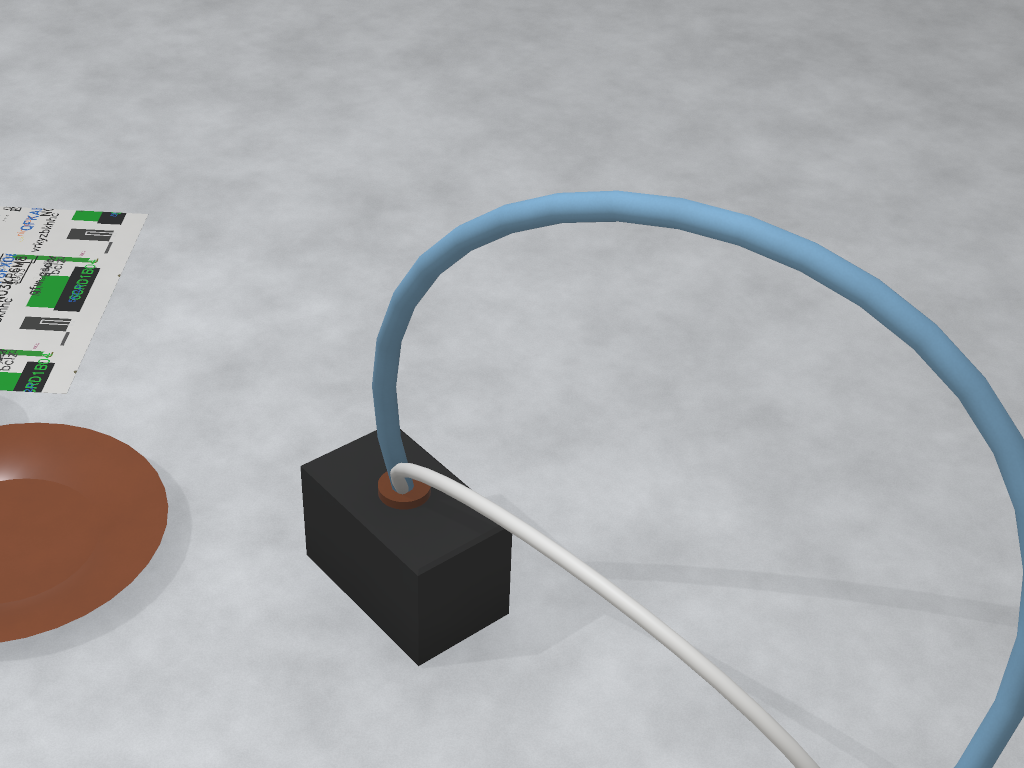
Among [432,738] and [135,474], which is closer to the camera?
[432,738]

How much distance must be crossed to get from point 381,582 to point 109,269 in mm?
390

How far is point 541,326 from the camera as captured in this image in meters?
1.00

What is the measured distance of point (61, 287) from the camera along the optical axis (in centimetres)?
102.2

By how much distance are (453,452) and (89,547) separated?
21.3 cm

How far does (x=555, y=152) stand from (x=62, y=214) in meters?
0.37

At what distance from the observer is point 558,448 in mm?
906

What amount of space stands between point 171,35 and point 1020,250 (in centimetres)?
73.2

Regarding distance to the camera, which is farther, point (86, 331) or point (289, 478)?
point (86, 331)

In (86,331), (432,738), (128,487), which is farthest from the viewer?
(86,331)

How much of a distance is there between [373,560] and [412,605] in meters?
0.03

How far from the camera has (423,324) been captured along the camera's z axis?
1.00m

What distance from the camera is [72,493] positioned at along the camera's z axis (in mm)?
856

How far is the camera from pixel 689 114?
124.6 centimetres

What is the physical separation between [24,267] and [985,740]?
2.400 ft

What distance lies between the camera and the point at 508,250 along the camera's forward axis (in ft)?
3.53

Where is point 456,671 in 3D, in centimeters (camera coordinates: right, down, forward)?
(-2.8, 14.4, 76.6)

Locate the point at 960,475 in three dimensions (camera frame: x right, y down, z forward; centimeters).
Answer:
(26.4, 5.4, 89.8)

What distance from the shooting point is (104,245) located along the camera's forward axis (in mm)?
1064

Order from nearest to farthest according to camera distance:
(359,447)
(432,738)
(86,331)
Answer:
(432,738), (359,447), (86,331)

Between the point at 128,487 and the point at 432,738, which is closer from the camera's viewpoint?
the point at 432,738

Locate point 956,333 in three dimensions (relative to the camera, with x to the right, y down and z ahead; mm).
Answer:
(294, -33, 1012)

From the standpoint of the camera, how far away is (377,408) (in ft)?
2.34
